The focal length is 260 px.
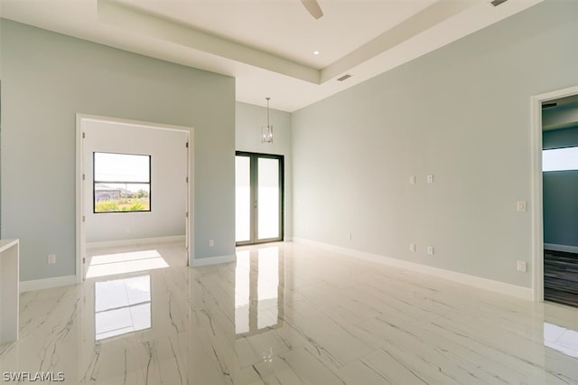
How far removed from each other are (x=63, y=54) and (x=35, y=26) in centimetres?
41

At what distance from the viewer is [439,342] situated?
2.24 meters

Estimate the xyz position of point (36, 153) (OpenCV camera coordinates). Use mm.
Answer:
(-3447, -536, 3527)

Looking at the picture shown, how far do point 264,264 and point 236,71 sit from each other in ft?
11.8

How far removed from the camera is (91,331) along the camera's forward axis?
2408 millimetres

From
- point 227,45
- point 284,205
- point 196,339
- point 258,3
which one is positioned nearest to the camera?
point 196,339

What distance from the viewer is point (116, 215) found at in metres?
6.63

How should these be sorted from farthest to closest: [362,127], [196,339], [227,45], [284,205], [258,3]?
[284,205], [362,127], [227,45], [258,3], [196,339]

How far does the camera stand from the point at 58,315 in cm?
271

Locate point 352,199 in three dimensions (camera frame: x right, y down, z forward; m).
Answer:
(1.37, 0.15, 5.55)

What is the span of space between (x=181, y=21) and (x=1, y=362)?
4182 mm

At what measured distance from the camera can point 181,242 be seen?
709 centimetres

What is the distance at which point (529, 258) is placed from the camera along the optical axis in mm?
3188

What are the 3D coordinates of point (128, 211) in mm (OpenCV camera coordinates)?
(-4230, 512, 6816)

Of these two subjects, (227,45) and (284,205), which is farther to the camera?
(284,205)

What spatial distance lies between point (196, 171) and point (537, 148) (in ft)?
16.1

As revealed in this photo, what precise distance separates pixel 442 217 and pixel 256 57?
4.05 metres

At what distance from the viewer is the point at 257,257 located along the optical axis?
5.38 meters

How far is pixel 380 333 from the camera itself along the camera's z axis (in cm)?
238

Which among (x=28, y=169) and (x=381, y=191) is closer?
(x=28, y=169)

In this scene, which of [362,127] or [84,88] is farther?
[362,127]

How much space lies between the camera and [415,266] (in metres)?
4.36

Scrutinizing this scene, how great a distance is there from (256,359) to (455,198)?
353cm
